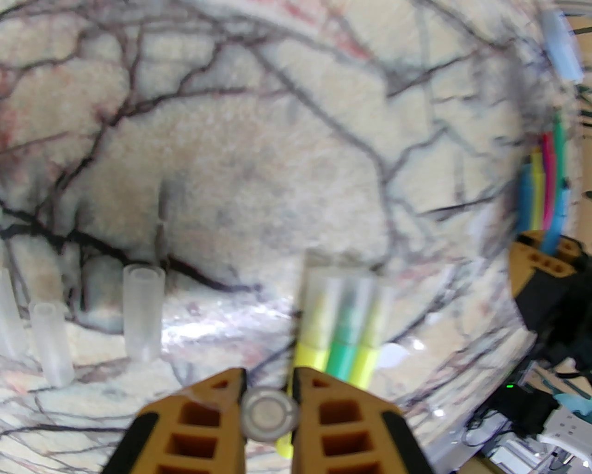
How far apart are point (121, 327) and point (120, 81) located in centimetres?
9.3

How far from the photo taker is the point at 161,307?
0.113 meters

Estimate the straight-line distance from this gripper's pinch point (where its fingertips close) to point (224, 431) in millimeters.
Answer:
36

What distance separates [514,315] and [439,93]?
0.308m

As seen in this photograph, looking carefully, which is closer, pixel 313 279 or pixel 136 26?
pixel 136 26

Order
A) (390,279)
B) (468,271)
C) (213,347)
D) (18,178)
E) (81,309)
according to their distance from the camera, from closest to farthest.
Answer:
(18,178) → (81,309) → (213,347) → (390,279) → (468,271)

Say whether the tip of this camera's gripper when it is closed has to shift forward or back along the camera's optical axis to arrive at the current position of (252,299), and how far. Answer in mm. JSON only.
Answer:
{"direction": "forward", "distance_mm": 34}

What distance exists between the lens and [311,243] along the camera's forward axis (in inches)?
5.08

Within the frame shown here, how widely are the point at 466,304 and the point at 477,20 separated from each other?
218 mm

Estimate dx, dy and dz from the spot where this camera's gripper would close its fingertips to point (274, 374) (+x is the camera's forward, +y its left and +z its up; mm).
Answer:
(50, -8, -28)

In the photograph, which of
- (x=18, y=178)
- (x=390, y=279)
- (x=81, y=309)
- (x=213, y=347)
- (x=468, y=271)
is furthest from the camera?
(x=468, y=271)

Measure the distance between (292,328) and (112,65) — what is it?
133mm

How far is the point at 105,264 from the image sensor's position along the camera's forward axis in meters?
0.101

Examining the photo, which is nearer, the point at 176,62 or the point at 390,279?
the point at 176,62

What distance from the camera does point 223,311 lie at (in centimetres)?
12.3

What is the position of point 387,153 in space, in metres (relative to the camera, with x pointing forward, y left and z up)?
(0.132, -0.055, 0.034)

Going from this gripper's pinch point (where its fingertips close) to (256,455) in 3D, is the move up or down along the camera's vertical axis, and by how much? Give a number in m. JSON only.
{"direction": "down", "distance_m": 0.104}

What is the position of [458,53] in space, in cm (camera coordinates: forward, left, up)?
(13.6, -11.6, 10.6)

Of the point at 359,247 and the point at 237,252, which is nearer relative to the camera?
the point at 237,252

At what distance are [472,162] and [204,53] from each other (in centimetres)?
16.7

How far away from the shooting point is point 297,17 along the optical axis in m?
0.101

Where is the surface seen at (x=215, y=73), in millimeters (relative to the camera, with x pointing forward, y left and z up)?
(98, 19, 54)

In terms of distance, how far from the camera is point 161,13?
84 millimetres

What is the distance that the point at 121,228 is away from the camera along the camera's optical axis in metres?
0.100

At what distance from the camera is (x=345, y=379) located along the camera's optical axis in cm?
14.4

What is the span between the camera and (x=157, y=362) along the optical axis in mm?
118

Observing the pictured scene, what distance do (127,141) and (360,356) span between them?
144 mm
